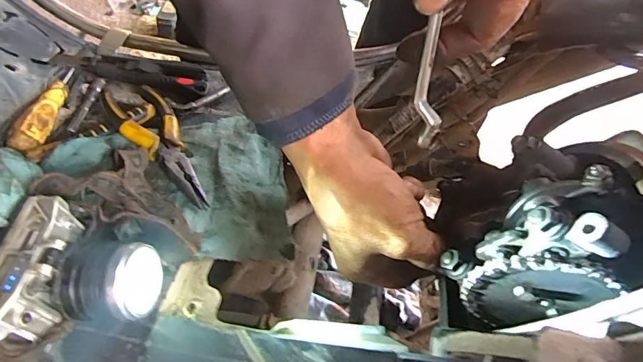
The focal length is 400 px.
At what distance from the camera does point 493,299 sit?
0.229 m

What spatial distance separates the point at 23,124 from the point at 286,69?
256 mm

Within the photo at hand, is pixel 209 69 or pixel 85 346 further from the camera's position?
pixel 209 69

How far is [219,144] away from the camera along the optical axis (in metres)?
0.340

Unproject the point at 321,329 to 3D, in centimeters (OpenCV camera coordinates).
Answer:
(-0.1, 7.3, 20.2)

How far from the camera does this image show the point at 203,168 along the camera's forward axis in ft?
1.060

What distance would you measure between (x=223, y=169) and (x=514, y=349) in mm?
243

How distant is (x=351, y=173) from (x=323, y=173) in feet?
0.055

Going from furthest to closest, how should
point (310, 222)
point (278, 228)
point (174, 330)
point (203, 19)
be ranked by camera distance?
1. point (310, 222)
2. point (278, 228)
3. point (174, 330)
4. point (203, 19)

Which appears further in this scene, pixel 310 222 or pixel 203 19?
pixel 310 222

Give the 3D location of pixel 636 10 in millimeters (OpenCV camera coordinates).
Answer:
(185, -103, 257)

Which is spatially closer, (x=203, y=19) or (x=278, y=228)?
(x=203, y=19)

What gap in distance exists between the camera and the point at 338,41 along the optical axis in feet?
0.750

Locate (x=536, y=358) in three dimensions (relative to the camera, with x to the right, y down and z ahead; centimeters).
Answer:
(6.0, 5.1, 12.5)

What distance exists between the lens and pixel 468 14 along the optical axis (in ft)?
0.721

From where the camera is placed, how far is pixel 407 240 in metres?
0.235

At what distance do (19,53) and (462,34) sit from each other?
44.1 centimetres

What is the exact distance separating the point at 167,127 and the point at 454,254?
24.8 centimetres

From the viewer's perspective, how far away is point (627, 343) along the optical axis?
0.130 m

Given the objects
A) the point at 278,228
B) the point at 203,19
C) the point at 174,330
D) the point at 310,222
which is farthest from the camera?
the point at 310,222

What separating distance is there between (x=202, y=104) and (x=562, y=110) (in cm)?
35.0

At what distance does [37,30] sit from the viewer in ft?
1.364

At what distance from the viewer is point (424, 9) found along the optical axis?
206 mm
